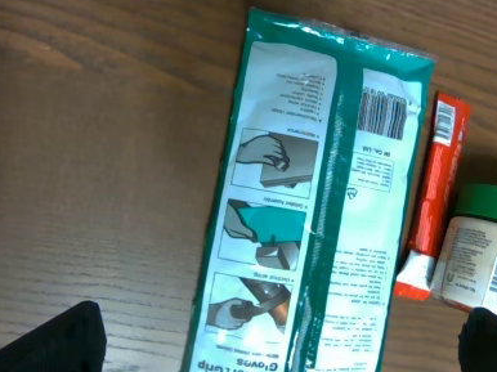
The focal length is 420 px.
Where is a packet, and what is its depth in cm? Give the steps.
Location: (282, 350)
Endpoints: (212, 210), (398, 246)
Apparent size = √((398 - 212)² + (246 - 210)²) = 189 px
Actual size ≈ 13.2 cm
Distance from the camera = focal length × actual size / apparent size = 420 × 13.2 / 189 = 29.3 cm
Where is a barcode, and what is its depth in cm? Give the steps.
Location: (383, 110)
Endpoints: (377, 133), (387, 94)
Apparent size = √((387 - 377)² + (133 - 94)²) = 40 px
Actual size ≈ 2.9 cm
Distance from the camera = focal length × actual size / apparent size = 420 × 2.9 / 40 = 30.4 cm
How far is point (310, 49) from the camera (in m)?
0.286
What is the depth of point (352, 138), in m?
0.286
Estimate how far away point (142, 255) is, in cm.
27.0
